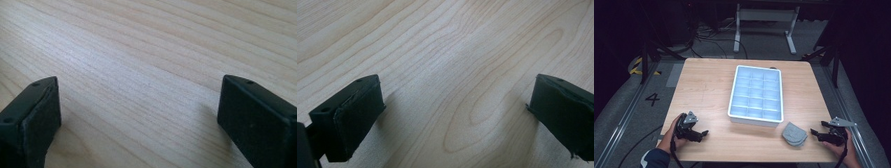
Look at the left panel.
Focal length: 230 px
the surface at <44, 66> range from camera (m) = 0.11
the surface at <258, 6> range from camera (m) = 0.15
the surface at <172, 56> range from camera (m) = 0.13
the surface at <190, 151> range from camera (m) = 0.10
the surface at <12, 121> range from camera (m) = 0.06
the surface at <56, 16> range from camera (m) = 0.13
